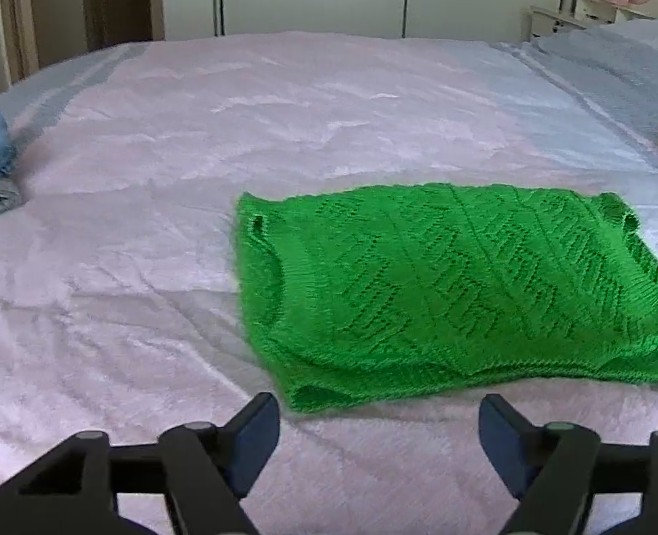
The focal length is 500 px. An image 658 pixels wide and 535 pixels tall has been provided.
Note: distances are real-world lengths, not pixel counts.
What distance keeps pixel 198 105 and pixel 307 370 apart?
0.638 meters

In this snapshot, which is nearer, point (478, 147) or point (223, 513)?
point (223, 513)

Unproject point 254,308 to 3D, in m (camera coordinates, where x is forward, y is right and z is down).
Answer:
(0.340, -0.053, 0.028)

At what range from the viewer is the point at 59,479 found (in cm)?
7.9

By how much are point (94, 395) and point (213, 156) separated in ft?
1.329

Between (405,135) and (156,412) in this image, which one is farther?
(405,135)

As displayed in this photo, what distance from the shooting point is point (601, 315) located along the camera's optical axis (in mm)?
325

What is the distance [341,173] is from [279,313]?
28.3 cm

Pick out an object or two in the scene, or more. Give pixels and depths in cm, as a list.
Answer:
- bed (123, 203): 50.7 cm
- green sweater (449, 283): 35.0 cm

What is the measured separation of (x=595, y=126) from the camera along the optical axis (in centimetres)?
75.9

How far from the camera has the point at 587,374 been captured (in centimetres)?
28.9

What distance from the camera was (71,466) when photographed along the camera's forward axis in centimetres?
8.3

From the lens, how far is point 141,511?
219mm

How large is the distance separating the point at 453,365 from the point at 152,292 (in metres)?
0.237

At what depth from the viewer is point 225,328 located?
0.334 metres

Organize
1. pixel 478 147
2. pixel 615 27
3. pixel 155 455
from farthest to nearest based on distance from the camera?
pixel 615 27 > pixel 478 147 > pixel 155 455

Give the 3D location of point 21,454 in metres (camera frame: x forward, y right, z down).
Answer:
(0.237, -0.191, 0.108)

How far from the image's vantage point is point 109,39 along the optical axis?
2653 mm
